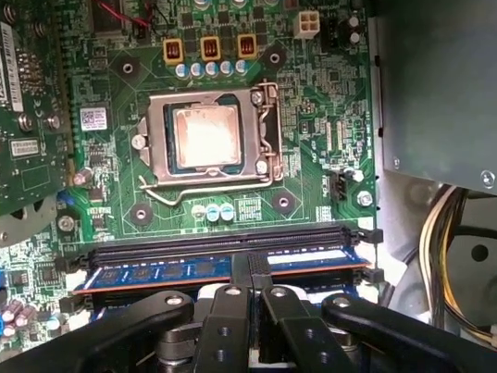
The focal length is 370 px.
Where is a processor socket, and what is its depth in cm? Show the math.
Location: (202, 137)
Opposite edges: (136, 149), (279, 133)
Apparent size = √((279 - 136)² + (149 - 133)²) = 144 px
Actual size ≈ 7.4 cm
Distance from the camera = focal length × actual size / apparent size = 370 × 7.4 / 144 = 19.0 cm
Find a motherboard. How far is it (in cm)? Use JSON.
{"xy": [204, 54], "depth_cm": 18.0}
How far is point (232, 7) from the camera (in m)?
0.18
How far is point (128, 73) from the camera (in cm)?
18.5
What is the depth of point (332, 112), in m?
0.19
